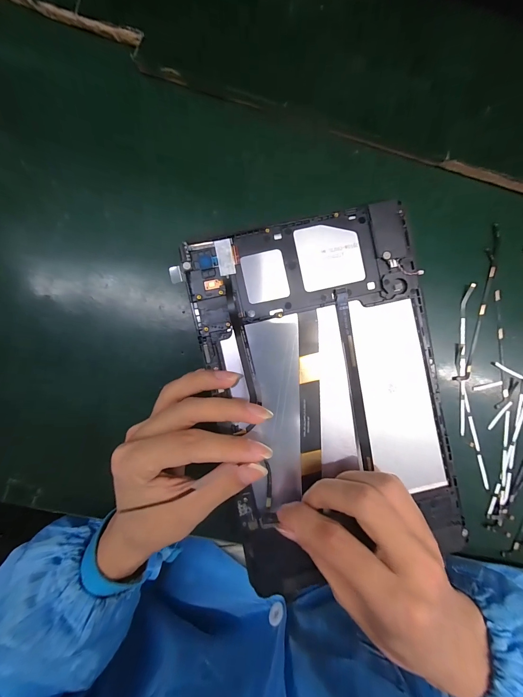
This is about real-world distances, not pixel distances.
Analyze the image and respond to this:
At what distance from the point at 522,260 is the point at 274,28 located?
28.6 centimetres

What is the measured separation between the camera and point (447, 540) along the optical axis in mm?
181

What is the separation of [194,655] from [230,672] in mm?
41

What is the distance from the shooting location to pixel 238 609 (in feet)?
1.034

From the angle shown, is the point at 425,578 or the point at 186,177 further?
the point at 186,177

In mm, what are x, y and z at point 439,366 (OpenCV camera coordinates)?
(159, 16, 243)

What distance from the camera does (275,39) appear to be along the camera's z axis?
0.217 m

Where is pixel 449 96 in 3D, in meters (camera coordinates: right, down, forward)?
(0.158, -0.212, 0.230)

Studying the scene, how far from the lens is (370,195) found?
0.790 ft

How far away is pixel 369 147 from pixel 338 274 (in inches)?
5.32

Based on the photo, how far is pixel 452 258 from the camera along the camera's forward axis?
24.4cm

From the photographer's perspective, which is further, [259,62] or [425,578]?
[259,62]

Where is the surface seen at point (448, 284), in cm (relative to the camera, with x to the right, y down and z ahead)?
(16.7, -5.7, 24.2)

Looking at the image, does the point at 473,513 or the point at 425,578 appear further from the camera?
the point at 473,513

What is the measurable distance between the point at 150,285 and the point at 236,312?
9.0 centimetres

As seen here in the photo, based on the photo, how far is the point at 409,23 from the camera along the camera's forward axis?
0.224 m

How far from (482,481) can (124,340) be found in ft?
1.101

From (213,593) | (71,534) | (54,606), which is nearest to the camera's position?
(54,606)

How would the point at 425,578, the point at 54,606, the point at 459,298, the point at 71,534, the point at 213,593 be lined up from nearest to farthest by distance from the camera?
1. the point at 425,578
2. the point at 54,606
3. the point at 71,534
4. the point at 459,298
5. the point at 213,593

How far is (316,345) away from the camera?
183 millimetres

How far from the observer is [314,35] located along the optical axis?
219 millimetres

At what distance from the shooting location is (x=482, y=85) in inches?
9.00

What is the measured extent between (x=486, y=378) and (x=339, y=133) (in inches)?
9.69
